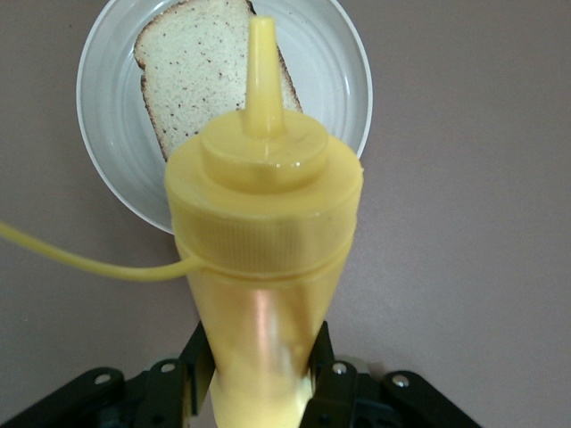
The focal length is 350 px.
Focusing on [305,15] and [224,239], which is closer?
[224,239]

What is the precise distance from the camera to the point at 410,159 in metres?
0.264

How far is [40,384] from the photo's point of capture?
256 millimetres

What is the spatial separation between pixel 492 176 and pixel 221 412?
0.819 feet

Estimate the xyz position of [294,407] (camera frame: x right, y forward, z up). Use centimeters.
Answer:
(0.3, 15.1, -8.4)

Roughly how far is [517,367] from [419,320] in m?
0.088

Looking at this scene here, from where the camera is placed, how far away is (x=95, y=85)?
0.235 metres

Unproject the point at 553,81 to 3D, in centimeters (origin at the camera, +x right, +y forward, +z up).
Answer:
(20.7, 26.7, 10.5)

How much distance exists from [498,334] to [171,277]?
0.256 meters

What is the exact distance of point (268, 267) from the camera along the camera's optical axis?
98mm

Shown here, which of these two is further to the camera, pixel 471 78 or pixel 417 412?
pixel 471 78

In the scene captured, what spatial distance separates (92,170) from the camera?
0.255 m

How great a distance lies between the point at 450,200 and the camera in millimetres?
265

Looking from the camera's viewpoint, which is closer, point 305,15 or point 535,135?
point 305,15

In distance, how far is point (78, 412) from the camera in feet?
0.311

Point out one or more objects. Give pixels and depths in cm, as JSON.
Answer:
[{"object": "beige plate", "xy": [330, 72], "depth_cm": 24.6}, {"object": "yellow squeeze bottle", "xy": [263, 232], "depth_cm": 9.1}]

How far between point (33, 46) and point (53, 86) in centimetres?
3.2

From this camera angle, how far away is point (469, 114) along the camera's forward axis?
26.5 centimetres
